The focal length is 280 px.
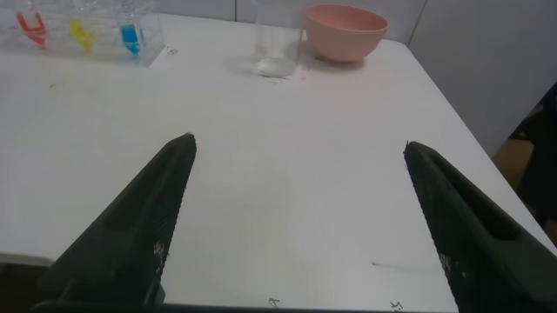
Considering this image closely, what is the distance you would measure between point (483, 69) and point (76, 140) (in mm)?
839

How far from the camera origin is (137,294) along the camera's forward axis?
0.236 feet

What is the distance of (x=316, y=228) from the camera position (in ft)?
0.84

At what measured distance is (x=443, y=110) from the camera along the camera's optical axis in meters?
0.43

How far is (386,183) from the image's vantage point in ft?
1.01

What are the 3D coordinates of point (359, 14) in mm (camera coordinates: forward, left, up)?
(545, -162, 282)

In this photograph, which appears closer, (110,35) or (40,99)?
(40,99)

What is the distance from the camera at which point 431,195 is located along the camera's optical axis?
10.1 centimetres

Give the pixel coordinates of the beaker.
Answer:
(277,43)

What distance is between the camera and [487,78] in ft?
2.29

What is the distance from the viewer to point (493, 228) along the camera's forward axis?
0.259ft

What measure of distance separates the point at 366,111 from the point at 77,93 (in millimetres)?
400

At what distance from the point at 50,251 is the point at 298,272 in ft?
0.63

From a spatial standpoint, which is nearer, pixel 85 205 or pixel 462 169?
pixel 85 205

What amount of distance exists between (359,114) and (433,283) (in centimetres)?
24.0

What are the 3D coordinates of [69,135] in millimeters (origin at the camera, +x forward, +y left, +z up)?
(313, 232, 27)

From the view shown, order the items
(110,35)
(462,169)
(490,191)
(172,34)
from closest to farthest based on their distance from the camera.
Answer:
(490,191) < (462,169) < (110,35) < (172,34)

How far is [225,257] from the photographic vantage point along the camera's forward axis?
0.23m
